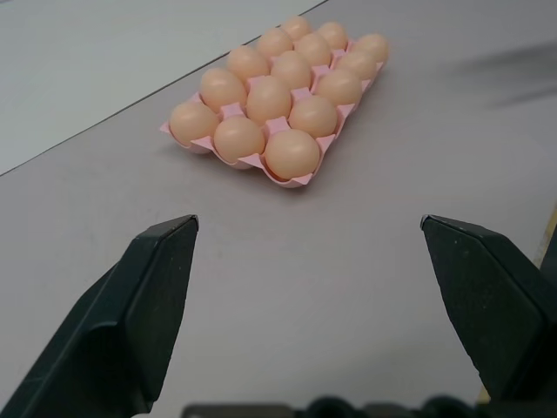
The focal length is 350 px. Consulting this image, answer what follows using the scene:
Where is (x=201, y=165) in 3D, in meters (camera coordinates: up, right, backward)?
(0.039, -0.066, -0.292)

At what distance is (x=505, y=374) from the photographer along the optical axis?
67 mm

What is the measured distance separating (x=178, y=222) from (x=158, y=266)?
2.2 centimetres

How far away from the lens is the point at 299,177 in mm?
250

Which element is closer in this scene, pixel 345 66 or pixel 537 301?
pixel 537 301

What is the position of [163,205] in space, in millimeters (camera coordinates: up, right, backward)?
(4, -89, -264)

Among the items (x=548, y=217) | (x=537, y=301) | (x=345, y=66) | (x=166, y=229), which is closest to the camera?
(x=537, y=301)

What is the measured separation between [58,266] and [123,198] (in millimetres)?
68

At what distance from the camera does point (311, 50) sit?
333 millimetres

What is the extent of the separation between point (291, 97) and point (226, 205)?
4.48 inches

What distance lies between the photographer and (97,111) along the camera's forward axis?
345 mm

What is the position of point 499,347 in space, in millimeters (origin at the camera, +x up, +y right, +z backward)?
(-28, 45, -69)

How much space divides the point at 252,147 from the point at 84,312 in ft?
0.698

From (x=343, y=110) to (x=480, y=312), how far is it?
0.239 meters

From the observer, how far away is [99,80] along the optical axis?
383 mm

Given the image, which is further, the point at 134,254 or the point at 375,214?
the point at 375,214

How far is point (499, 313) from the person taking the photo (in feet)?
0.227

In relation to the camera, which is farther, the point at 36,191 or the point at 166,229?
the point at 36,191

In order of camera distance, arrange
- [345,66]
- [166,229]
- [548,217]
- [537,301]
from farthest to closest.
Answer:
[345,66] → [548,217] → [166,229] → [537,301]

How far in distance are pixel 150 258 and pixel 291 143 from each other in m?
0.195

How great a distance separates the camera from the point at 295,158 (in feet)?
0.810

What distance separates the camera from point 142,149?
30.6 centimetres

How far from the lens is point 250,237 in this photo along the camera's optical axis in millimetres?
245
